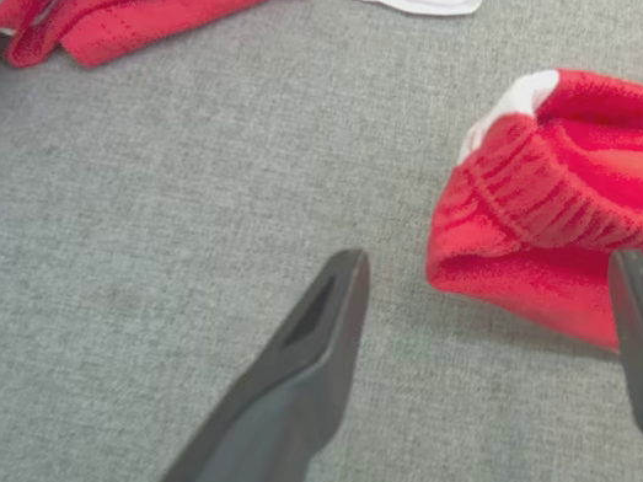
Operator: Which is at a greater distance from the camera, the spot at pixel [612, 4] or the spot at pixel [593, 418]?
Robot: The spot at pixel [612, 4].
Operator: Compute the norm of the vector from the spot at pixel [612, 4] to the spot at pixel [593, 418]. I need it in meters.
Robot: 0.154 m.
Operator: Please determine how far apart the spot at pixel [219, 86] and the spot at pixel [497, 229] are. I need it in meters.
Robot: 0.117 m.
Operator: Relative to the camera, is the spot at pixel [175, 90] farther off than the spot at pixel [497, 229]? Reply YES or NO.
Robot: YES.
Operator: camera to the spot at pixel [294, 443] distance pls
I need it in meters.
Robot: 0.078 m.
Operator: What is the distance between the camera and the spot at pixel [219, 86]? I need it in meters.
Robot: 0.199 m.
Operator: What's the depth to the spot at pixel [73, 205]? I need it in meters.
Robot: 0.185 m.
